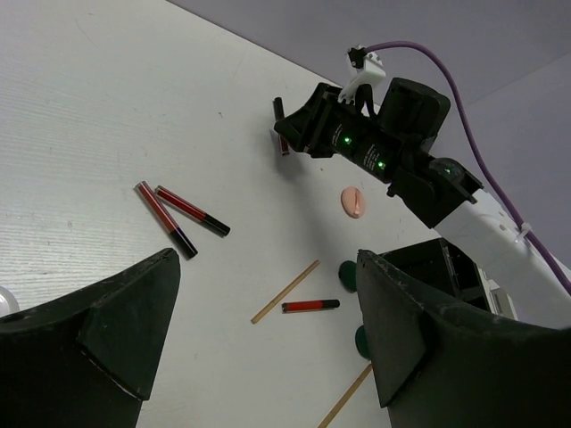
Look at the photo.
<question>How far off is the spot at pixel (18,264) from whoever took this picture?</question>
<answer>The spot at pixel (18,264) appears at a camera distance of 0.309 meters.</answer>
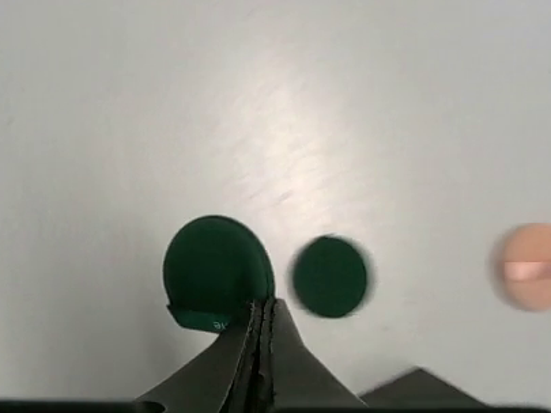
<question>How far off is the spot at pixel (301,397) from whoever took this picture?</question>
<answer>The spot at pixel (301,397) appears at a camera distance of 0.078 meters.</answer>
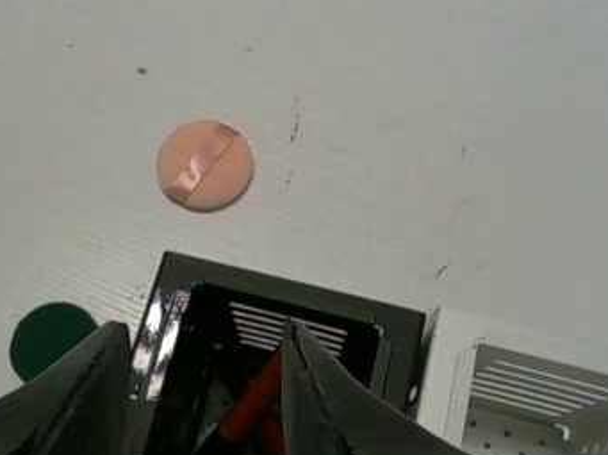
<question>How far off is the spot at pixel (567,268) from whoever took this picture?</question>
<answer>The spot at pixel (567,268) appears at a camera distance of 0.422 meters.</answer>
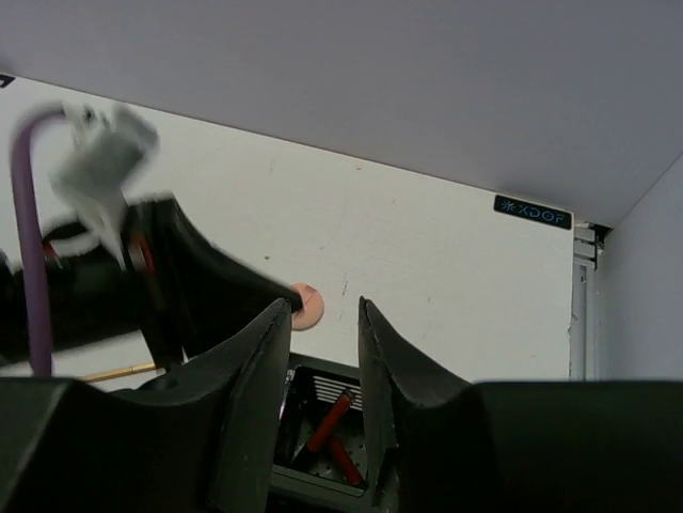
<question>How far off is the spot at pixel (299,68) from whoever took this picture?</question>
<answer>The spot at pixel (299,68) appears at a camera distance of 0.561 meters.</answer>
